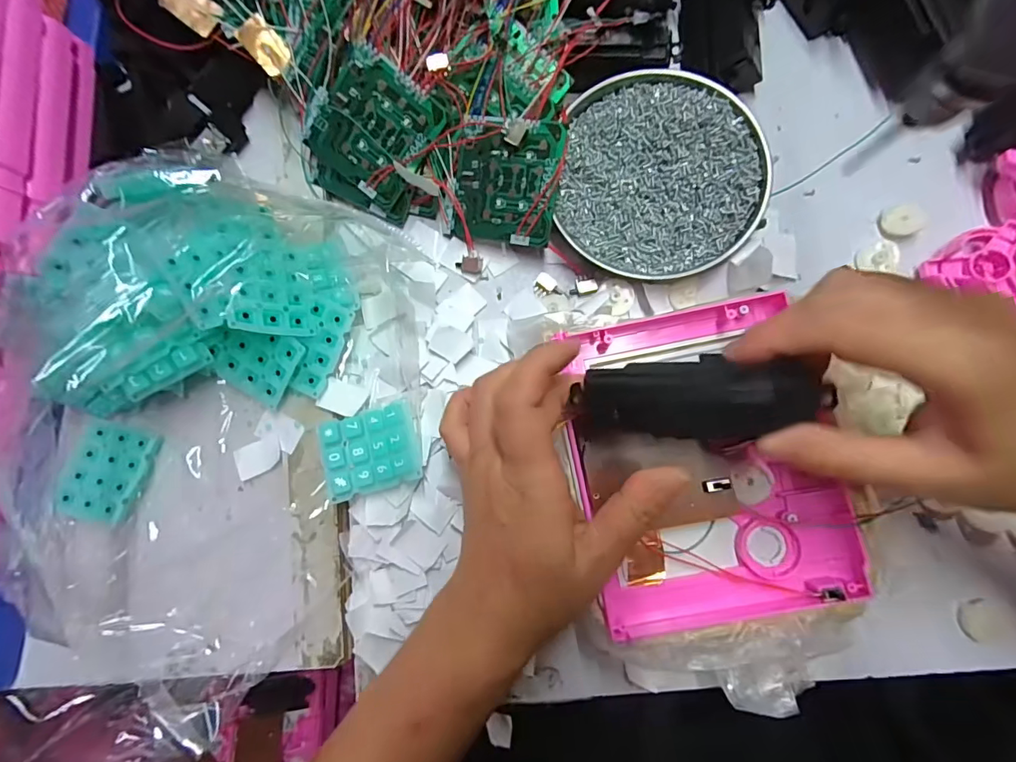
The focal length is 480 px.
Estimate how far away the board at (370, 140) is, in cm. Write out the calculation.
Edge pixels: (396, 66), (339, 199)
Real size: about 9.1 cm
Size in pixels = sqrt((396 - 339)^2 + (199 - 66)^2) = 145 px
Distance from the camera = focal length * real size / size in pixels = 480 * 9.1 / 145 = 30.1 cm
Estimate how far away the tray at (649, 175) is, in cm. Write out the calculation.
Edge pixels: (559, 180), (772, 180)
Real size: about 13.6 cm
Size in pixels = 772 - 559 = 213 px
Distance from the camera = focal length * real size / size in pixels = 480 * 13.6 / 213 = 30.6 cm
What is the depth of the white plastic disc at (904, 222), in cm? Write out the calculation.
Edge pixels: (876, 221), (926, 221)
Real size: about 3.1 cm
Size in pixels = 926 - 876 = 50 px
Distance from the camera = focal length * real size / size in pixels = 480 * 3.1 / 50 = 29.8 cm
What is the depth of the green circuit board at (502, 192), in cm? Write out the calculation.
Edge pixels: (540, 121), (540, 248)
Real size: about 7.9 cm
Size in pixels = 248 - 121 = 127 px
Distance from the camera = focal length * real size / size in pixels = 480 * 7.9 / 127 = 29.9 cm
